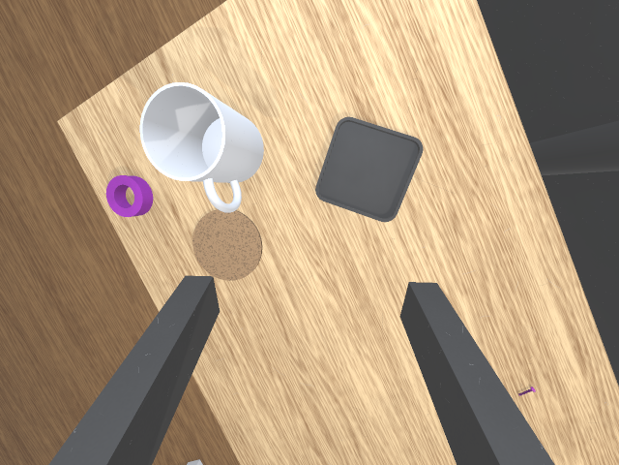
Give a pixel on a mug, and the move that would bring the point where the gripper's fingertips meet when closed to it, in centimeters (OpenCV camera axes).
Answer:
(196,139), offset (-14.2, -15.0, 19.5)

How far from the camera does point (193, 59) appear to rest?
327 mm

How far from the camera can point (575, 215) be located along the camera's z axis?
0.44m

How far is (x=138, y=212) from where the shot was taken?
0.36 meters

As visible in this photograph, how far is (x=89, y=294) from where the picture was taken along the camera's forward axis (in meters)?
1.37

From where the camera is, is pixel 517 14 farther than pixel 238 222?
Yes

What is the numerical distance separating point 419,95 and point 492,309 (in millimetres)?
271

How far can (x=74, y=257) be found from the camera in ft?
4.41

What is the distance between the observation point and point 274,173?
0.34m

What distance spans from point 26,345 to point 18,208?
80.7cm

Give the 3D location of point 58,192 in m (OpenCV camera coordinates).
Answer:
(-1.256, -0.201, 1.293)

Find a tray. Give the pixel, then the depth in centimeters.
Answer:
[368,169], 31.2 centimeters

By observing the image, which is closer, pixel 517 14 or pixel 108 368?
pixel 517 14

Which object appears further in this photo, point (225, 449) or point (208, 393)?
point (225, 449)

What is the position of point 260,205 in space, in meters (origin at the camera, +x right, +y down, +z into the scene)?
(-0.065, -0.036, 0.345)

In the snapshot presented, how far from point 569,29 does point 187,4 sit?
1.28 meters

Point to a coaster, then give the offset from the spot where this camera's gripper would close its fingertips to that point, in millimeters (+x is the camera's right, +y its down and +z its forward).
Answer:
(227, 244), offset (-113, -16, 227)

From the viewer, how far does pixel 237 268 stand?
36.1 cm

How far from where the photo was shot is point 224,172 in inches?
10.50

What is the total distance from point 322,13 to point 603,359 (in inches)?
20.61
